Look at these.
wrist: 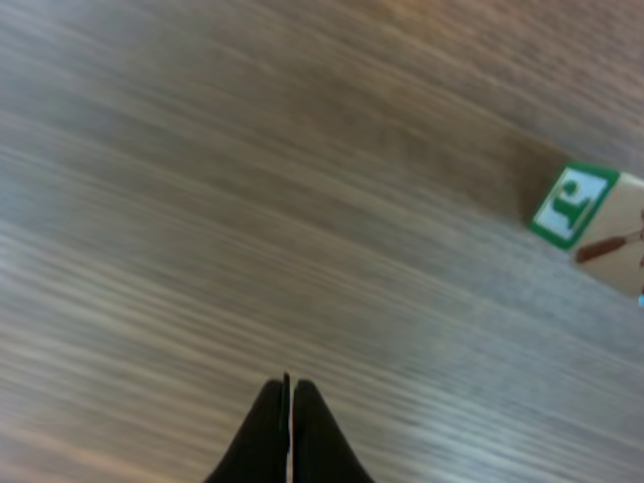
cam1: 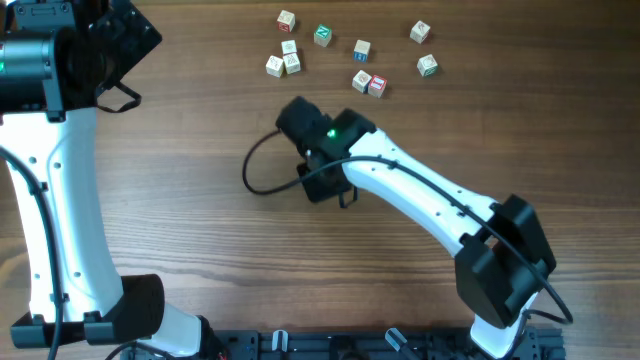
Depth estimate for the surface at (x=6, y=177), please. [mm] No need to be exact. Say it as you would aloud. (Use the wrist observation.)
One hundred sixty-four millimetres

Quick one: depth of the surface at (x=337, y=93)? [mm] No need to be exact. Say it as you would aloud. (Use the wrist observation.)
One hundred sixty-two millimetres

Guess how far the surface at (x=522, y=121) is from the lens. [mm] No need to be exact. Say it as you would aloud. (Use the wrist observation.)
One hundred sixty-nine millimetres

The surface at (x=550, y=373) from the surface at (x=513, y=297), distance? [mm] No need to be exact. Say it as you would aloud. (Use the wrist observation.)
Forty-five millimetres

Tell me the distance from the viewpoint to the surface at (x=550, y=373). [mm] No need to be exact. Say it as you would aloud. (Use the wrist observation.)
Two hundred six millimetres

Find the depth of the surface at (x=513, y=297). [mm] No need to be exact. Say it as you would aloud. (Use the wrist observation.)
One hundred ninety-two millimetres

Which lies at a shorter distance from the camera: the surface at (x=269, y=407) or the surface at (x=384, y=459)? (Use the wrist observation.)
The surface at (x=269, y=407)

